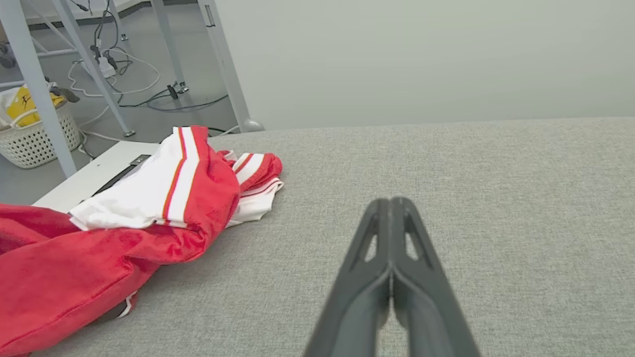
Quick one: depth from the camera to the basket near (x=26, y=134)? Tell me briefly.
Approximately 1.238 metres.
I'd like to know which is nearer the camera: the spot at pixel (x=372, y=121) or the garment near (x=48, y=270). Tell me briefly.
It looks like the garment near (x=48, y=270) is nearer.
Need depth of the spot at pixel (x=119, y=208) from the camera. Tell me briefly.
About 0.294 metres from the camera.
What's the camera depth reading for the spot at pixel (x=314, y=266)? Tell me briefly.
Roughly 0.288 metres.
